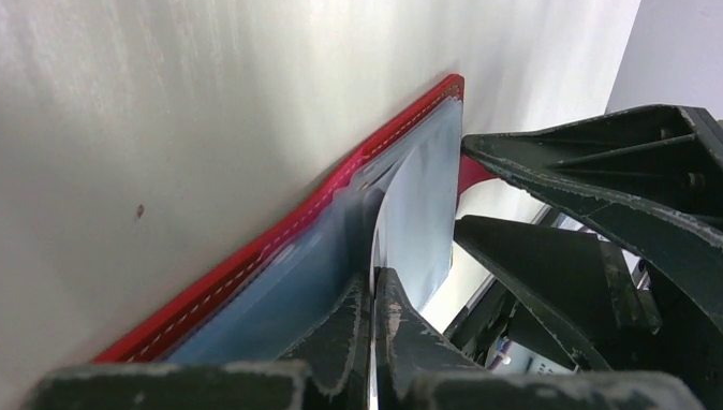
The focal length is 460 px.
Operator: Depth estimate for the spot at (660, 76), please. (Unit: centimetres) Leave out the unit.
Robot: 50
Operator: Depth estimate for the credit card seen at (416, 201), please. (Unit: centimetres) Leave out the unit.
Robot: 17
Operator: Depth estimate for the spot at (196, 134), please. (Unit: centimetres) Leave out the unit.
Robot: 9
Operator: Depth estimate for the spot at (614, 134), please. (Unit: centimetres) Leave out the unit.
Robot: 17
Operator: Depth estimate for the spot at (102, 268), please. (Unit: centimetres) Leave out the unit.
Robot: 8
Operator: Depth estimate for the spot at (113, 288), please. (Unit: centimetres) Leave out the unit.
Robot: 9
